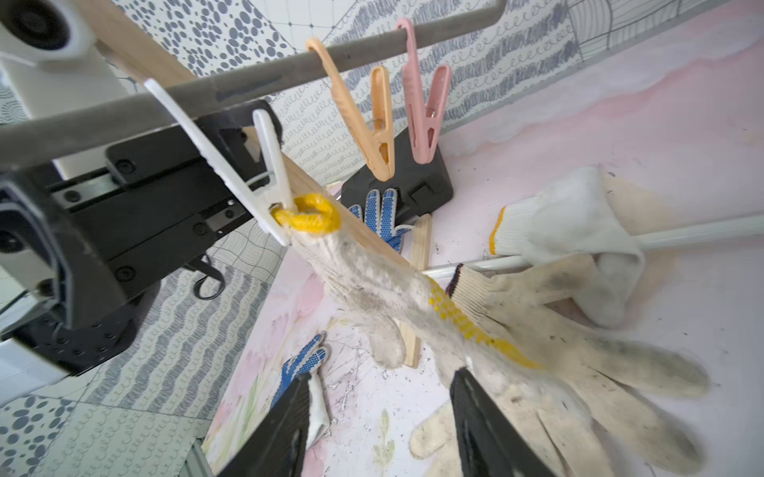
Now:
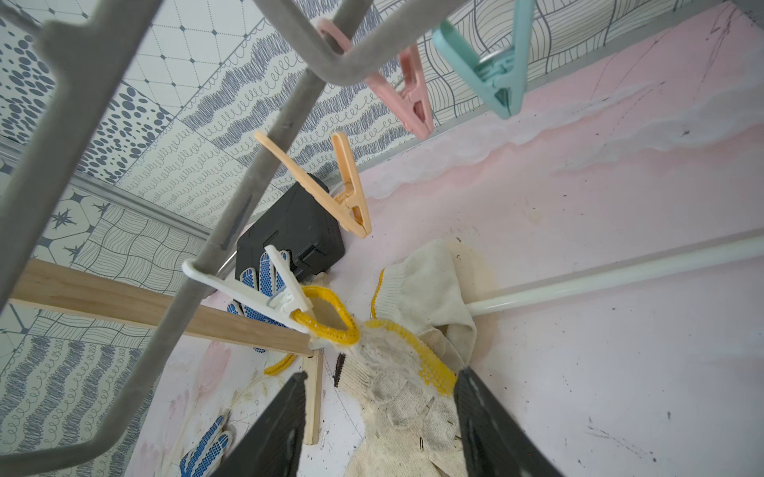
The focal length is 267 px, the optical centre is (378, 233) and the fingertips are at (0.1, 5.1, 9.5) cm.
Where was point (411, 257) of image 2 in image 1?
[547, 188]
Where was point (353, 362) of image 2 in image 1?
[465, 291]
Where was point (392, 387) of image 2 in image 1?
[515, 318]
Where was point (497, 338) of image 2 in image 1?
[673, 278]
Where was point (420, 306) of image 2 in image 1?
[561, 235]
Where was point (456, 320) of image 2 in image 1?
[615, 248]
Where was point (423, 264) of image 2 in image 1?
[568, 191]
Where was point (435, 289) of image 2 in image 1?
[585, 216]
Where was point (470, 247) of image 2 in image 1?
[630, 181]
